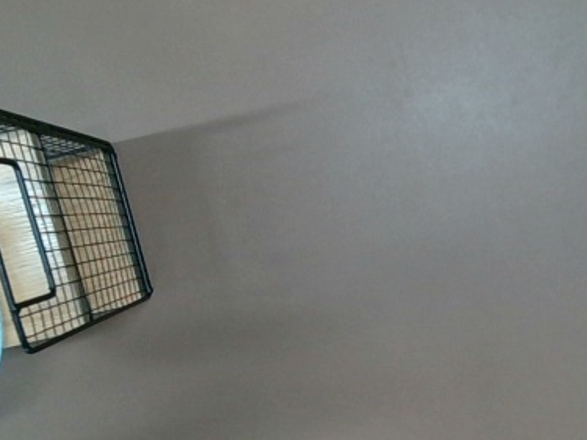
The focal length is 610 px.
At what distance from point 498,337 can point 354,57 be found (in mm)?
314

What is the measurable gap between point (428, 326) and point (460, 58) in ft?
0.874

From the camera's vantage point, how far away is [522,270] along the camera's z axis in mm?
590

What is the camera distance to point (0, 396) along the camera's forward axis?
0.645 meters

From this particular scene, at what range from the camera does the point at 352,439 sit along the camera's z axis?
2.009 feet

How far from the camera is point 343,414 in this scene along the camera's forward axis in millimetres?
612

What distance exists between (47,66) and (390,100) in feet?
1.098

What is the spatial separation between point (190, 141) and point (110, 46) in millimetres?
118

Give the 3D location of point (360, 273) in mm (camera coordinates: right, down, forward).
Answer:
(69, 54, 606)

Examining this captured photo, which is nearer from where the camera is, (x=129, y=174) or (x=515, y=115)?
(x=515, y=115)

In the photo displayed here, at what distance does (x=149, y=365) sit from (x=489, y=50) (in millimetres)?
463

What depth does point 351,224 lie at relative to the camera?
60.5cm

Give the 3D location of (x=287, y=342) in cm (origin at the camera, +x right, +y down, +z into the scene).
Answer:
(-0.6, 12.5, 61.5)

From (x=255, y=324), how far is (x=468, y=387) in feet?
0.750

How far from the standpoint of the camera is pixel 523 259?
1.935 feet

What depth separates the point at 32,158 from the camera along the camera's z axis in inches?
18.23

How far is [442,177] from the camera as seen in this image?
0.595 m

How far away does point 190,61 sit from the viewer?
615 mm

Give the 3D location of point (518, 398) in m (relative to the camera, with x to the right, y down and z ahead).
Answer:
(0.234, 0.185, 0.594)

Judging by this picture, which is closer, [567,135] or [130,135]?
[567,135]
